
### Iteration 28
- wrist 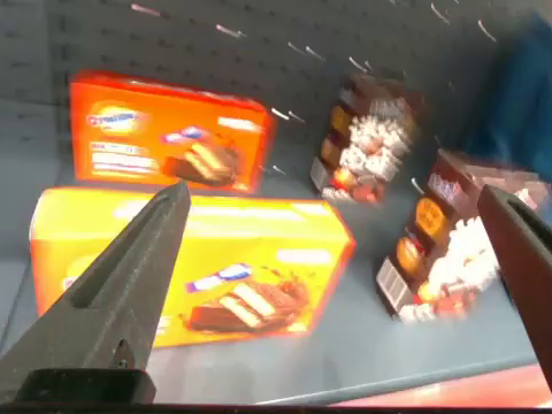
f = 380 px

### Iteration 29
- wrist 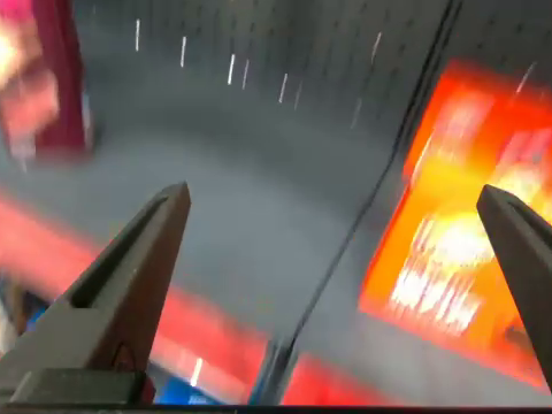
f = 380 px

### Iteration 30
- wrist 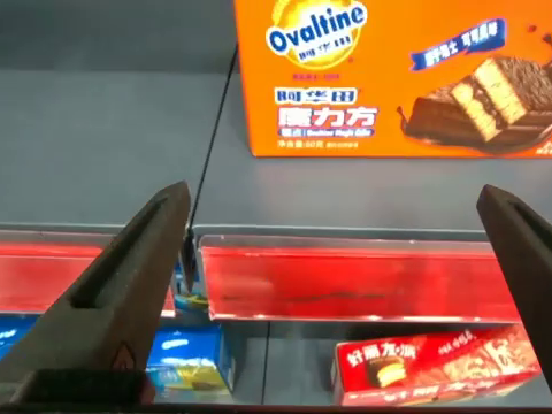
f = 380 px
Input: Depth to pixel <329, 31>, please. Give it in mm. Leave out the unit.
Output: 155
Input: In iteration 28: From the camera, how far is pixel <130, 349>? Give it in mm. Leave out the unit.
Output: 84
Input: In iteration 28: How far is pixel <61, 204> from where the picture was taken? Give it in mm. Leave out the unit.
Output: 211
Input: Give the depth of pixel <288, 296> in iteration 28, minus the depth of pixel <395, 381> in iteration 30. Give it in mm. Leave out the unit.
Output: -126
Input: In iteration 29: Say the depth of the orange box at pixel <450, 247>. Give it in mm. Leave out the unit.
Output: 195
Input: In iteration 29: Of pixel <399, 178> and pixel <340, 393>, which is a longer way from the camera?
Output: pixel <399, 178>
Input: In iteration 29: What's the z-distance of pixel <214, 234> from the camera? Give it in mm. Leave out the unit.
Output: 264
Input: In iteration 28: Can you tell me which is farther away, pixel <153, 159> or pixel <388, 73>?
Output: pixel <388, 73>
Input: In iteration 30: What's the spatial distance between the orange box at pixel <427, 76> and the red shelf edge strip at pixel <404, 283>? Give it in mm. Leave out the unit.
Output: 100
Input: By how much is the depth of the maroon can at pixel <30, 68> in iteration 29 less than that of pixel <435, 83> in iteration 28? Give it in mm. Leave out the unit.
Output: 250
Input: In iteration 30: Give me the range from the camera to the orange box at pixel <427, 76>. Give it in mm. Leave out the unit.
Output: 167
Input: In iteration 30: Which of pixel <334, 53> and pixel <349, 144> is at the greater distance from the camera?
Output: pixel <349, 144>
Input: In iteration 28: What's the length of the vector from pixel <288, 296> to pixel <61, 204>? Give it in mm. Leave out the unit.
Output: 152
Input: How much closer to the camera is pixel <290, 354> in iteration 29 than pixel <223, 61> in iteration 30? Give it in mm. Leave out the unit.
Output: 70
